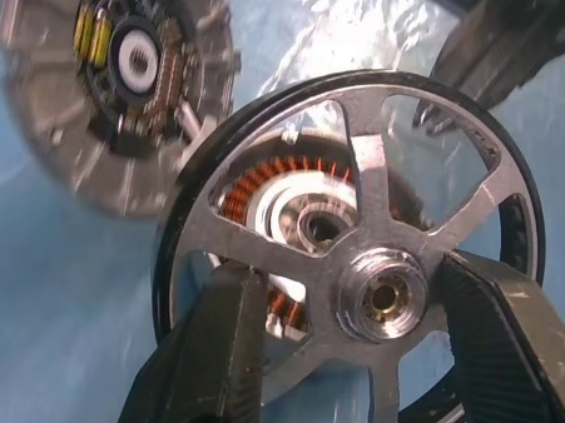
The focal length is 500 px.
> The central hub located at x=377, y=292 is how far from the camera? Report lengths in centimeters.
roughly 9.6 centimeters
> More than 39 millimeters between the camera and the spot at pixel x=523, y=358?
yes
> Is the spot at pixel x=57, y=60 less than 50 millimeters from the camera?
no
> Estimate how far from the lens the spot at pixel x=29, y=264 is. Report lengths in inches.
roughly 6.8 inches
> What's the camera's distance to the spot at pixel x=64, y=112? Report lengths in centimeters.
roughly 11.6 centimeters
